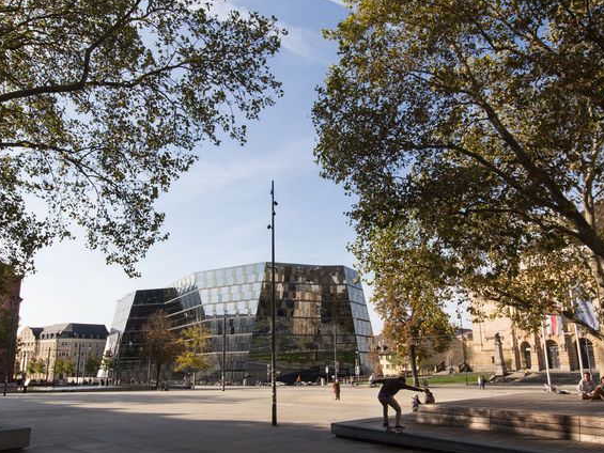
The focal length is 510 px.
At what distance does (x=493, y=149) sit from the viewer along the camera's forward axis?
19472 millimetres

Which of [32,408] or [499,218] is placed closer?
[499,218]

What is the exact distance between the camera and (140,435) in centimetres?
1525

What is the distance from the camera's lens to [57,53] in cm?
1492

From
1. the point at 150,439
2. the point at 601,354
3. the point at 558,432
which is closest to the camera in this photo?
the point at 558,432

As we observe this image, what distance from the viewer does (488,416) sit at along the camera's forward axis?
13.8m

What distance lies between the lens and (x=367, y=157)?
15639 mm

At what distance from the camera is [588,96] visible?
41.3ft

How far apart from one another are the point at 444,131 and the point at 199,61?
7.67 m

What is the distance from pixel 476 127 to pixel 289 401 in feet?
69.7

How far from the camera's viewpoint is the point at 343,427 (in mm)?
14664

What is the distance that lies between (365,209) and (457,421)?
6.66 metres

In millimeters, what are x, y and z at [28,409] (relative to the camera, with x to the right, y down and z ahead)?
(-14398, 9672, 25947)

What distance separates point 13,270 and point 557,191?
16.7m

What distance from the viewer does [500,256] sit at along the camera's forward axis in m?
15.5

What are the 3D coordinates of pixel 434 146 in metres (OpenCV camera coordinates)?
(3.94, -2.34, 15.39)

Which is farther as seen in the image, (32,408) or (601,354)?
(32,408)

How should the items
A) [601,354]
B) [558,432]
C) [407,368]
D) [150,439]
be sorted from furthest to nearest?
[407,368], [601,354], [150,439], [558,432]

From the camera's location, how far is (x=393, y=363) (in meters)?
61.7

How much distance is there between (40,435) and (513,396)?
18.3m

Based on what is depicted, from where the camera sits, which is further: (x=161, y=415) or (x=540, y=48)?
(x=161, y=415)

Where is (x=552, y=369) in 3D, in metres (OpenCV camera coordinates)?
(37.08, 21.31, 75.57)

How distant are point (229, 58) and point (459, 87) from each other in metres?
6.76
